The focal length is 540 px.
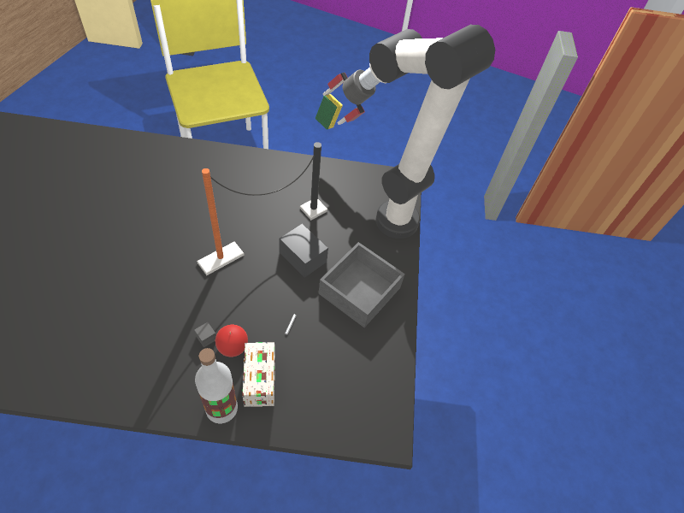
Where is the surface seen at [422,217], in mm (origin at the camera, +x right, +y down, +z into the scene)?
(439, -211, 2917)

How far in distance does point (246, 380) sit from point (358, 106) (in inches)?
32.50

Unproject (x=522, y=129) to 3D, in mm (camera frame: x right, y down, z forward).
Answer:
(841, -590, 2499)

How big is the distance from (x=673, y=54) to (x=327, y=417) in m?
1.92

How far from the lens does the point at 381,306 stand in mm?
1485

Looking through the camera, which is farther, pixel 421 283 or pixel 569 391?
pixel 421 283

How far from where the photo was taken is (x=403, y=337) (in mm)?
1456

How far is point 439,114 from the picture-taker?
1.26 meters

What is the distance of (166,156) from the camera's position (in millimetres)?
1765

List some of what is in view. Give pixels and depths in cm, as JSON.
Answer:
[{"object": "bin", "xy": [361, 284], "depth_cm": 153.9}, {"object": "bottle", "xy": [215, 388], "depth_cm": 112.4}, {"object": "box", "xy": [303, 250], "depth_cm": 150.8}, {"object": "sponge", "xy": [328, 111], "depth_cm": 162.4}]

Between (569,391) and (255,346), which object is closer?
(255,346)

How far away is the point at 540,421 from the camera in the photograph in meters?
2.31

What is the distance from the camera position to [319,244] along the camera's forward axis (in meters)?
1.52

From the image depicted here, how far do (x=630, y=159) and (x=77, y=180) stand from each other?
7.661 feet

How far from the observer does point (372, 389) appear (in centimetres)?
136.3

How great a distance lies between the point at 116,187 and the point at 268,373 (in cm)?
81.9

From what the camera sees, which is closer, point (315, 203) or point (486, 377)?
point (315, 203)

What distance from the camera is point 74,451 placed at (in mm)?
2082
